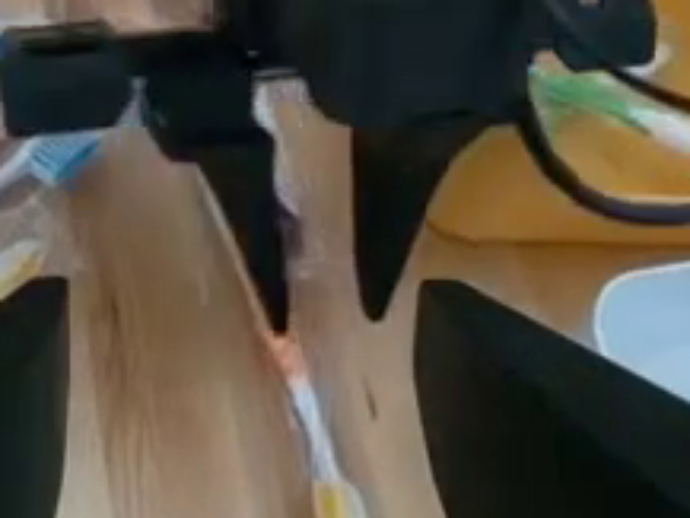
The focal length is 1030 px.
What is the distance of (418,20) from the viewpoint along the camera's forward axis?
214 millimetres

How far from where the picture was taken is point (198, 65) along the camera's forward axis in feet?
0.878

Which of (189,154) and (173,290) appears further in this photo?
(173,290)

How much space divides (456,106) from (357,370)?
147 mm

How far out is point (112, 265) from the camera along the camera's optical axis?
33.3 cm

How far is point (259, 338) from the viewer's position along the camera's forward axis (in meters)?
0.347

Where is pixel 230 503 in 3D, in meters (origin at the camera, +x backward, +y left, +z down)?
(-0.316, 0.035, 0.072)

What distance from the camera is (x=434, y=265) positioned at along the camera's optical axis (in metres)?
0.395

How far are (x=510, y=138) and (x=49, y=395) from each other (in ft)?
0.954

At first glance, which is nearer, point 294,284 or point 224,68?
point 224,68

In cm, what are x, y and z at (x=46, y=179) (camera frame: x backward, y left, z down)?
(-32.7, 9.7, -2.5)

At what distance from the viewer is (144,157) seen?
1.175 feet

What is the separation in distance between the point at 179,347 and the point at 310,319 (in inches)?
1.96

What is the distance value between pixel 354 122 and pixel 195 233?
0.140m

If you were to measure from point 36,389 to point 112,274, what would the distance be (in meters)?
0.252

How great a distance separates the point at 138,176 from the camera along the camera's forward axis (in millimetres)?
353

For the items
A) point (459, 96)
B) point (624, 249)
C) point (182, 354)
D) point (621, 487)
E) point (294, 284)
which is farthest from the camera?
point (624, 249)

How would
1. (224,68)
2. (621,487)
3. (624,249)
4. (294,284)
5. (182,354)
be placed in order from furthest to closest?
(624,249), (294,284), (182,354), (224,68), (621,487)

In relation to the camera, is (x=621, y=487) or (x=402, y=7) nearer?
(x=621, y=487)

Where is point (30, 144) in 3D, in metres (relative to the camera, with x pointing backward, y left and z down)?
(-0.328, 0.103, -0.037)

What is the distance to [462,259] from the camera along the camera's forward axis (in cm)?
40.3

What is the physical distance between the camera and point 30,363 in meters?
0.082

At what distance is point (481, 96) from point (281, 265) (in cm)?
9.4
